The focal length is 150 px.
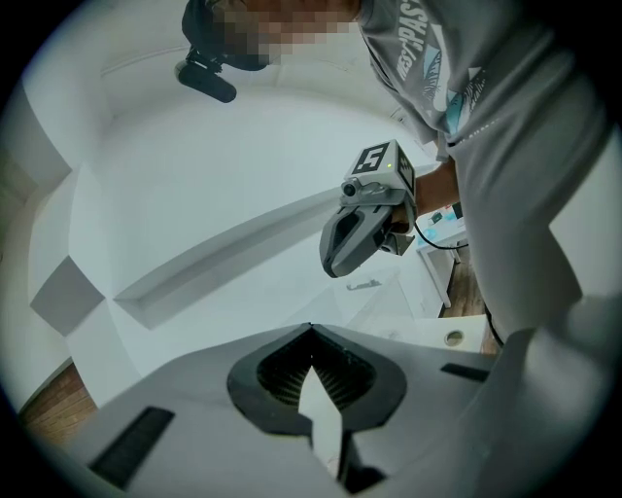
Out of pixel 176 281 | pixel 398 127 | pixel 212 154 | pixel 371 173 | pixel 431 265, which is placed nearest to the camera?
pixel 371 173

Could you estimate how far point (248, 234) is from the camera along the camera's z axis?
26.66 inches

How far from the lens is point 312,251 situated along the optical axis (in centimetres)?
79.0

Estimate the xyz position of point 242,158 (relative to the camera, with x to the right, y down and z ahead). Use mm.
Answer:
(-337, -457, 615)

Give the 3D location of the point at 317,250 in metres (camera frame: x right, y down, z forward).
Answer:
(0.035, 0.000, 0.804)

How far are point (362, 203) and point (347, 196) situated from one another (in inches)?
1.08

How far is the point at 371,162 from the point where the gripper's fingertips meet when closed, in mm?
199

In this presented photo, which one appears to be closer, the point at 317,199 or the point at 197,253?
the point at 197,253

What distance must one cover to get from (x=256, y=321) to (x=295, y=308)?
0.188 metres

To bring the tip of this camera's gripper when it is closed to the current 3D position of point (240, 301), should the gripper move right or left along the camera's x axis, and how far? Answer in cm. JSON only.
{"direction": "left", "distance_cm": 31.2}

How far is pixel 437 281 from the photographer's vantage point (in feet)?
3.526

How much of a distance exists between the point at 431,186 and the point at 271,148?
2.642 ft

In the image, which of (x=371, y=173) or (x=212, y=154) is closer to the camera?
(x=371, y=173)

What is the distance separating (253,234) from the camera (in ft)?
2.279

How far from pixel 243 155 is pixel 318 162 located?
1.398ft

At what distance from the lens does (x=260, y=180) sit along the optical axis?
0.609 m

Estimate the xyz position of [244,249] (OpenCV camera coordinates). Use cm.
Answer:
(-31.4, -0.5, 65.7)

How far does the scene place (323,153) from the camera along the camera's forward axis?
0.863m

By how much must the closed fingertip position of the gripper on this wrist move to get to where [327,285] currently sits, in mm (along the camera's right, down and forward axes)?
(77, 131, 646)

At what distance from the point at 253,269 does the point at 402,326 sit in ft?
2.041

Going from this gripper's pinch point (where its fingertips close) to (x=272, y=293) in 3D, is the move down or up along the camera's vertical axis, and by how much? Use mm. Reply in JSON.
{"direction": "down", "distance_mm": 142}

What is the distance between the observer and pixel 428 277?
109.6 centimetres

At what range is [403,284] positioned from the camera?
3.119ft

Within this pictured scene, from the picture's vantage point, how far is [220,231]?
48.3 cm

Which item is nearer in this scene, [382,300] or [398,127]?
[382,300]

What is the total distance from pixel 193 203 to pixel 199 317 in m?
0.462

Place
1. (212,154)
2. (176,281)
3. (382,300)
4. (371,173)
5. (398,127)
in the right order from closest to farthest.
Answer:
1. (371,173)
2. (382,300)
3. (176,281)
4. (212,154)
5. (398,127)
